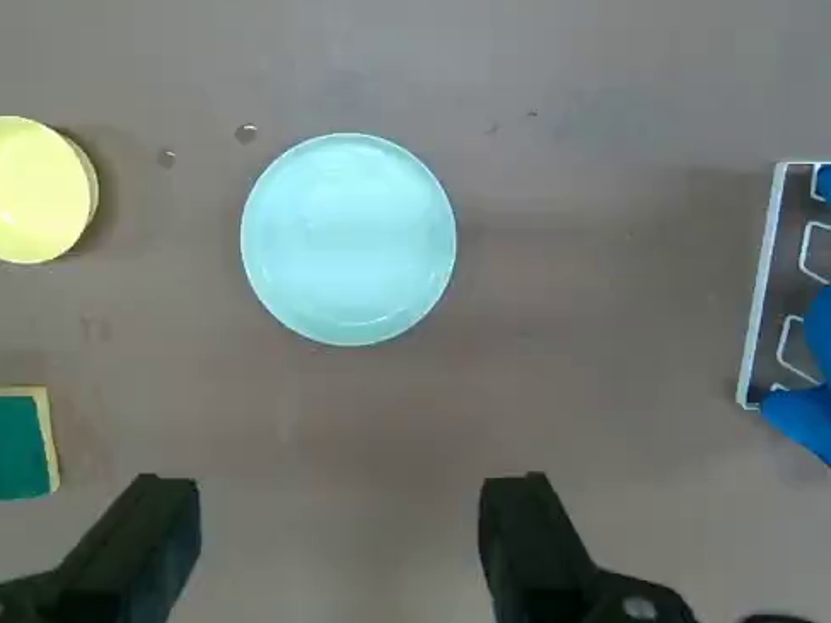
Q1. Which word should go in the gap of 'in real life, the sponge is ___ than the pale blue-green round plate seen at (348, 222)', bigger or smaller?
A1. smaller

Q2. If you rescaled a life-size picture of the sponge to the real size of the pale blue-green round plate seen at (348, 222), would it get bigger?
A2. yes

